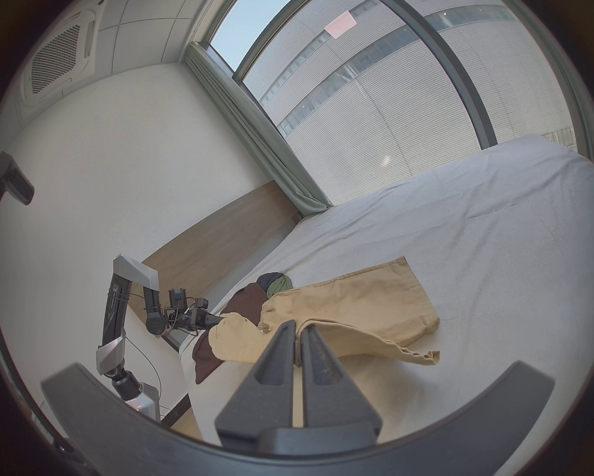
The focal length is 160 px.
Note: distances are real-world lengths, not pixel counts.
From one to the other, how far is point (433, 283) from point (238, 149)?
1592 millimetres

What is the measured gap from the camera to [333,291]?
16.66 inches

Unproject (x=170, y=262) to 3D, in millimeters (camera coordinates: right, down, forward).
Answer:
(-747, 141, 796)

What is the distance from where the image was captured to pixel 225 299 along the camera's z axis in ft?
2.685

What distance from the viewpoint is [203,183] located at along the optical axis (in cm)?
105.6

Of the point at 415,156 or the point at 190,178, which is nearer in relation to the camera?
the point at 415,156

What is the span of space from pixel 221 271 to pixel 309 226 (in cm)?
67.4

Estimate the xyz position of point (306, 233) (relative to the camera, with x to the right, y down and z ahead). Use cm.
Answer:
(6.7, -3.3, 106.3)

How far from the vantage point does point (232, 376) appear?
1.117ft

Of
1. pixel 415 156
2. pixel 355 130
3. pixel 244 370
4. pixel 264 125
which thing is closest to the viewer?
pixel 244 370

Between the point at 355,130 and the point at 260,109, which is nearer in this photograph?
the point at 355,130

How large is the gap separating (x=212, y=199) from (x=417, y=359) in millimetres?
1297

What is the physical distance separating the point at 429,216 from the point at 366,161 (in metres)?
0.798

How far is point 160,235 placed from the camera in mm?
812

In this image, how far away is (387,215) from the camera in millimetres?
629

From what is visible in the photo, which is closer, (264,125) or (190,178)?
(190,178)

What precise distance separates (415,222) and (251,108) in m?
1.430

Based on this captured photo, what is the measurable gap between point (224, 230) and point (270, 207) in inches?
17.70

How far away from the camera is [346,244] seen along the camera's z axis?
63.5cm

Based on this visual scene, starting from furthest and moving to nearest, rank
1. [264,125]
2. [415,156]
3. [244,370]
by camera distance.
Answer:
[264,125]
[415,156]
[244,370]

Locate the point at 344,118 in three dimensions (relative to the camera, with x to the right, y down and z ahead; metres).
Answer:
(0.349, -0.863, 0.968)

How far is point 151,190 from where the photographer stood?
810 millimetres

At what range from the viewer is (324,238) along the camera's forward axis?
819mm
